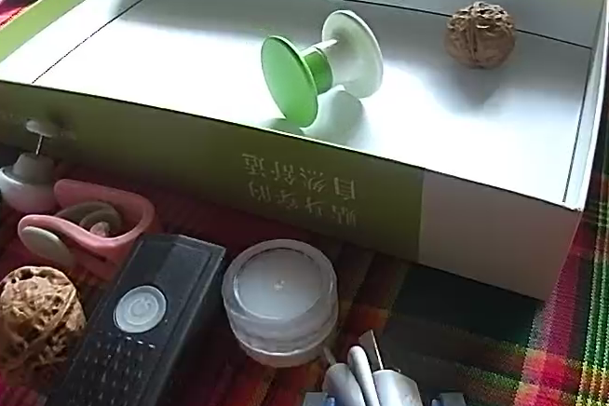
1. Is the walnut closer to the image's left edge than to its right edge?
Yes.
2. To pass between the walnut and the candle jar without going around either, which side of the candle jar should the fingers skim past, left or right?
Left.
